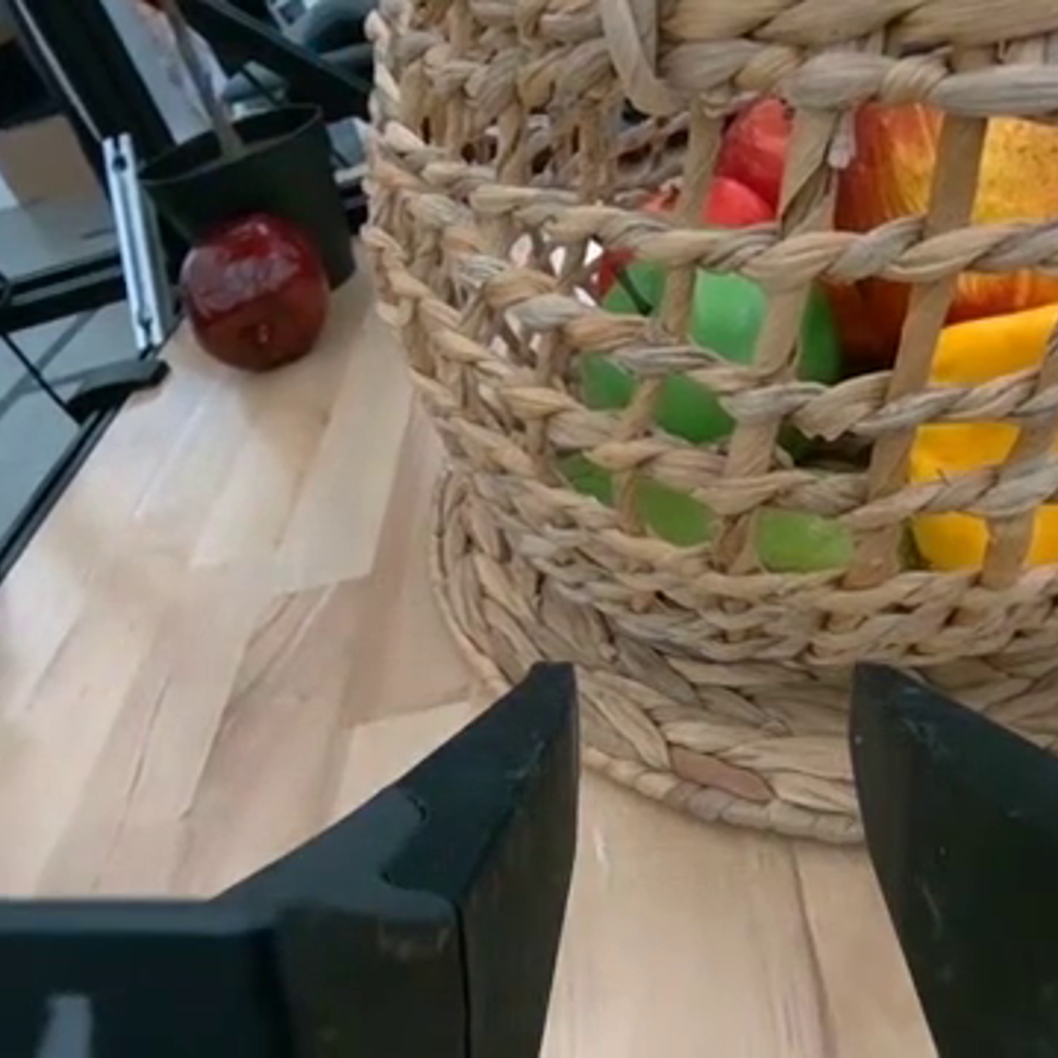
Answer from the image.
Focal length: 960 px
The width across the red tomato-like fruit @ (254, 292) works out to 7.7 cm.
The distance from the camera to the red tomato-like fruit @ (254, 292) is 53.4 cm.
